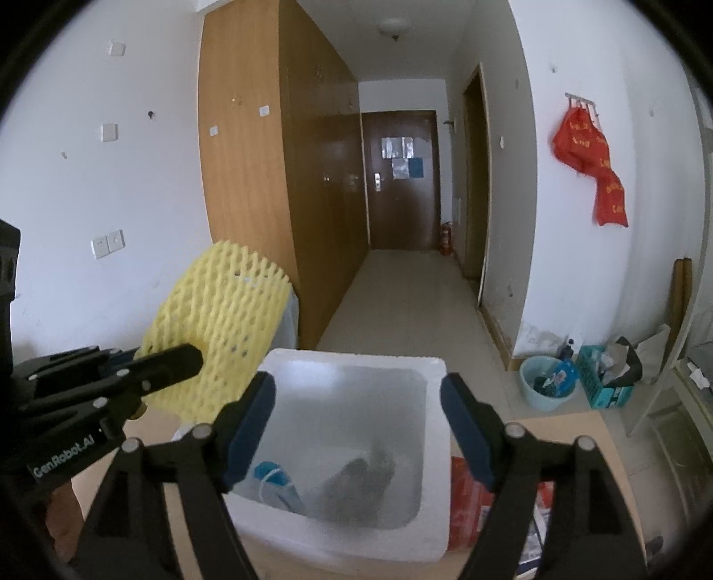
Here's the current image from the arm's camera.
- Check: the light blue bin seen at (545, 383) nearer than 0.86 metres to camera?
- Nope.
- How far off is the red packet seen at (465, 499) from whoever took this picture? Roughly is fine.
- 0.2 metres.
- how far away is the point at (322, 88) from the camera in this shot
Roughly is fine.
- 1.7 metres.
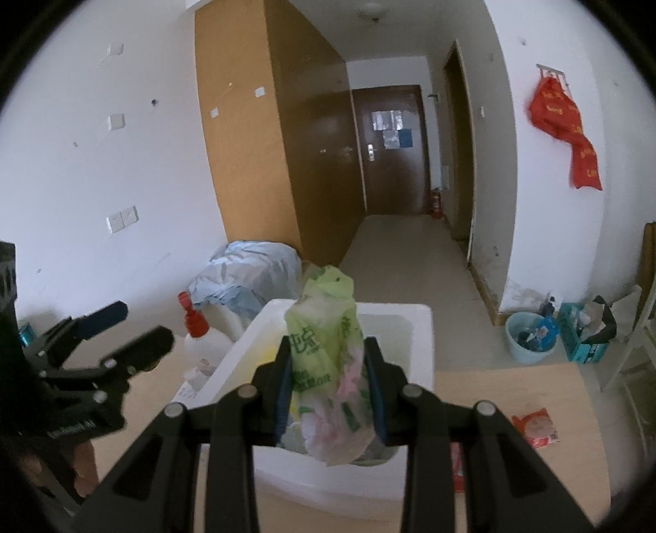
- Check: the green printed plastic packet seen at (328, 353) nearer than 0.06 metres to camera?
- Nope.
- How far off is the foam box seen at (422, 340) from whoever took this picture? Roughly is fine.
- 0.2 metres.
- how far away is the point at (307, 99) from the camera in this shot
Roughly is fine.
- 1.6 metres.
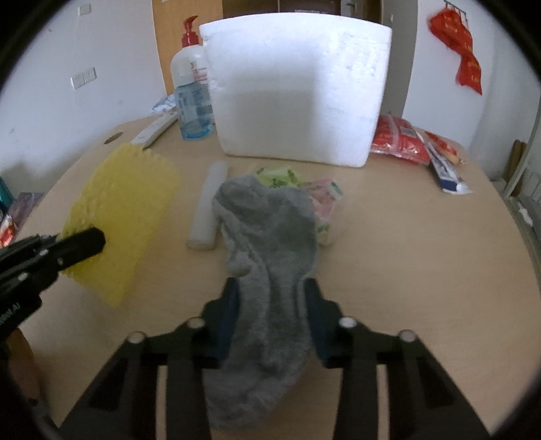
- Check: the point at (149, 72) nearer than 0.6 metres to camera?
- Nope.
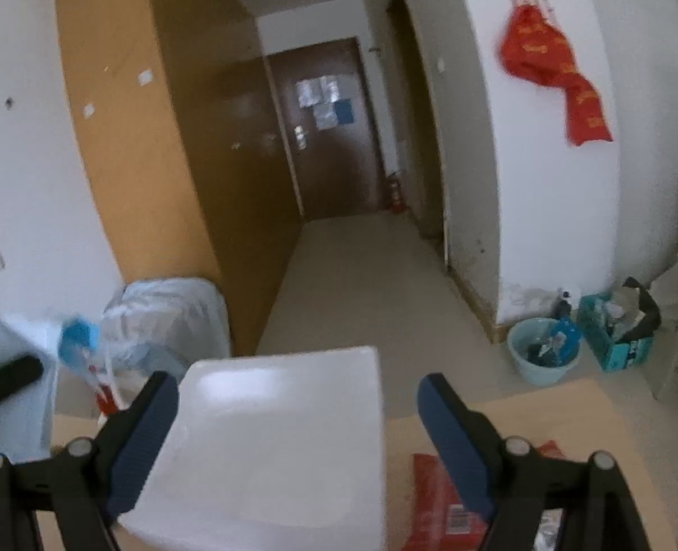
- Check: the point at (553, 188) nearer than 0.55 metres to camera?
- Nope.
